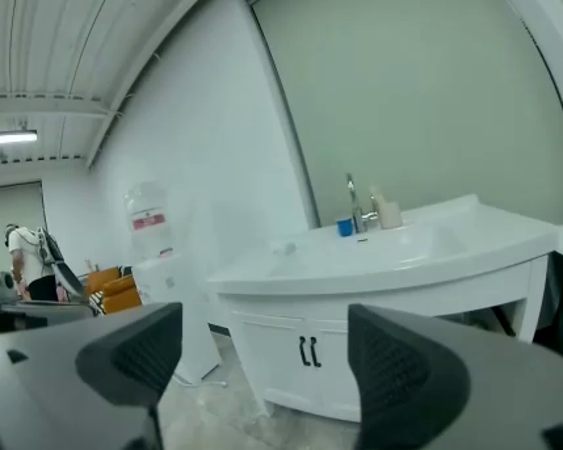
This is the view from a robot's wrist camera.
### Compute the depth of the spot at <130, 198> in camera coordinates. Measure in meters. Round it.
0.99 meters.

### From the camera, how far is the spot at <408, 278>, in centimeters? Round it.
40 centimeters.

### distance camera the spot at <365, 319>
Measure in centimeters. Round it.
8 centimeters.

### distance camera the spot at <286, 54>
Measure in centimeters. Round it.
97 centimeters.

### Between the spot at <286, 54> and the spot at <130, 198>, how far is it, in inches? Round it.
52 inches.

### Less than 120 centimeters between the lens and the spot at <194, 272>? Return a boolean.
False

